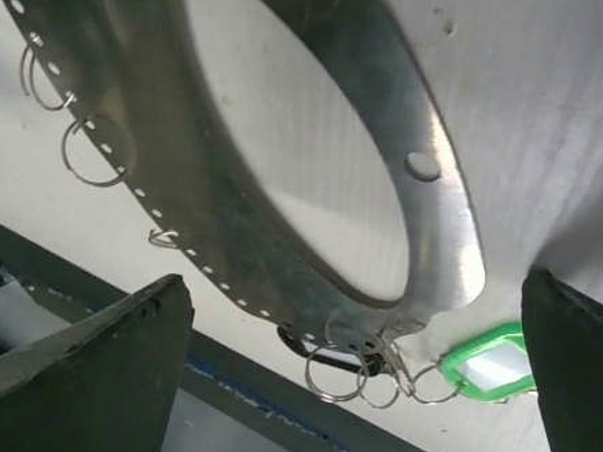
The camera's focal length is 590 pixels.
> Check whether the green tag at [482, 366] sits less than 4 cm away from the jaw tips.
no
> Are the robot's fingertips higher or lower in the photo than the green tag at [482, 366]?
higher
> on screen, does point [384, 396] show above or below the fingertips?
below
